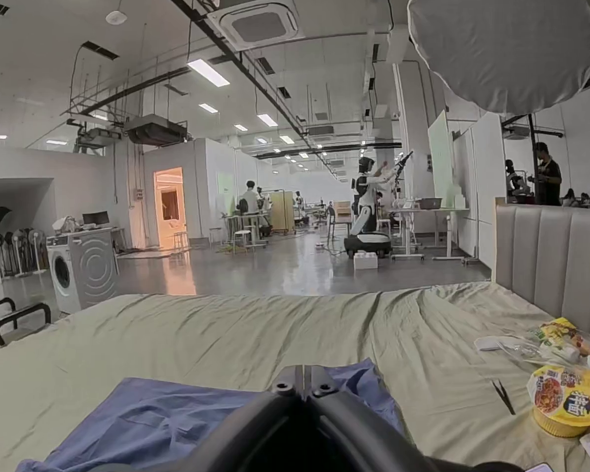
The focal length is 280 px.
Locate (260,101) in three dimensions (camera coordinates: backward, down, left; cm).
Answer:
(-730.3, -375.8, 97.0)

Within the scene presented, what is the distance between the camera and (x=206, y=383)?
57.9cm

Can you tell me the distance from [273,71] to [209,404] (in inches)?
329.20

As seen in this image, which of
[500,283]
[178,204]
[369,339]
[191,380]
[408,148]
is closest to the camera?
[191,380]

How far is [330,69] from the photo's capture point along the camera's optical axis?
696.8 centimetres

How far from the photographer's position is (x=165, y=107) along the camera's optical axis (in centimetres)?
686.4

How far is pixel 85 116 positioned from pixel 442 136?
760.7 cm

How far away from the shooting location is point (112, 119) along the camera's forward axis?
6.461m

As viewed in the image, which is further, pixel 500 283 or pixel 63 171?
pixel 63 171

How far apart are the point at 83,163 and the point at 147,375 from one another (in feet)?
26.890

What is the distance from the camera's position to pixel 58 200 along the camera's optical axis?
17.845ft

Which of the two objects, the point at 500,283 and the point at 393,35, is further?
the point at 393,35

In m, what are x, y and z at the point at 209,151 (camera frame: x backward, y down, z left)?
(-7.207, -2.286, 2.319)

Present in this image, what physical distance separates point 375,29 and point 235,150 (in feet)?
16.252

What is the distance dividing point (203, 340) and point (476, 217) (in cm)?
353.4

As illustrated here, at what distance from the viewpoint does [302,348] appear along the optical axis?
73.4 cm

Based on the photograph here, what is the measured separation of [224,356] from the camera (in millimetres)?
711

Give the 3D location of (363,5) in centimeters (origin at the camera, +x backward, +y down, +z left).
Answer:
(-449.5, -483.3, -137.9)

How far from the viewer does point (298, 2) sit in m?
4.463

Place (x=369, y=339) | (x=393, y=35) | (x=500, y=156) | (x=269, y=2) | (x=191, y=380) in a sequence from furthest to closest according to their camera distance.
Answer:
(x=393, y=35), (x=269, y=2), (x=500, y=156), (x=369, y=339), (x=191, y=380)

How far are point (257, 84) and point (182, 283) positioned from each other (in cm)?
436.6

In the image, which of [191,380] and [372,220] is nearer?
[191,380]

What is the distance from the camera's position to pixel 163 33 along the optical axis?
4.795 metres
